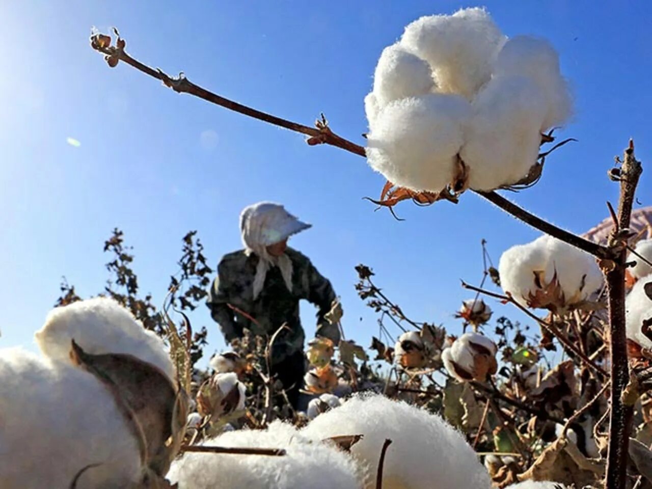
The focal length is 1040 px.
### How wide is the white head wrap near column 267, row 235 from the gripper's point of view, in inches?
About 12.4 in.

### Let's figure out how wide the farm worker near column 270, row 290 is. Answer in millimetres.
It's about 557 mm across.

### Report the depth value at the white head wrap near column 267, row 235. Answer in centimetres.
Estimated at 473.0 cm.

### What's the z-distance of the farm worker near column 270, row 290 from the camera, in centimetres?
Its depth is about 475.4 cm.

